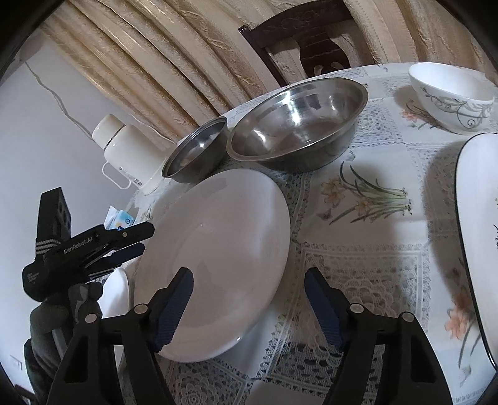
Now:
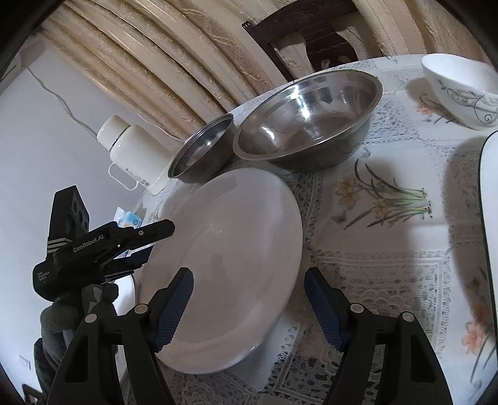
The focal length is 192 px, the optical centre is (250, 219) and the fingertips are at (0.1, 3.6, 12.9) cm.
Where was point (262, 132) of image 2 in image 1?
[254, 135]
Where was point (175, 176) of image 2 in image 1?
[168, 175]
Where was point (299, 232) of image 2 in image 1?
[288, 228]
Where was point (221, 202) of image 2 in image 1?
[213, 200]
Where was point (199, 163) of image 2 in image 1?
[192, 163]
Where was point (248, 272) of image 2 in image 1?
[239, 264]
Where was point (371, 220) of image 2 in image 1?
[354, 216]
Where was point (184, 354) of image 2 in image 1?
[179, 343]
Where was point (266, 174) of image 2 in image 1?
[257, 174]
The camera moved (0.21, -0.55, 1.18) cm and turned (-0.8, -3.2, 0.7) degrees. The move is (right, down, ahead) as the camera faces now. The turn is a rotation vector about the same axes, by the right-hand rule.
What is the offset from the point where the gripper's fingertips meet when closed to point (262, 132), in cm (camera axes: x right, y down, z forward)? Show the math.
In image 1: (254, 135)
Lens distortion: small
Without the rotation = (254, 135) rotated by (0.8, 3.2, -0.7) degrees = (264, 131)
Disparity in x = 264 - 262 = 2 px, too small to triangulate
Estimated depth ~ 21.0 cm
Right of the camera ~ 1.4 cm
Down from the camera ~ -10.3 cm
From the fingertips = (right, down, depth) - fingertips = (1.4, -10.3, 21.0) - (0.1, 3.6, 12.9) = (1.3, -13.9, 8.1) cm
Between the fingers? no
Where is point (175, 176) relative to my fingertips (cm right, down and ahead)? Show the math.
In image 1: (168, 175)
Lens distortion: small
Without the rotation = (168, 175) rotated by (0.8, 3.2, -0.7) degrees = (180, 174)
Disparity in x = 180 - 175 = 5 px, too small to triangulate
Estimated depth ~ 29.4 cm
Right of the camera ~ -12.5 cm
Down from the camera ~ -7.1 cm
From the fingertips = (right, down, depth) - fingertips = (-12.5, -7.1, 29.4) - (0.1, 3.6, 12.9) = (-12.6, -10.7, 16.5) cm
Between the fingers? no
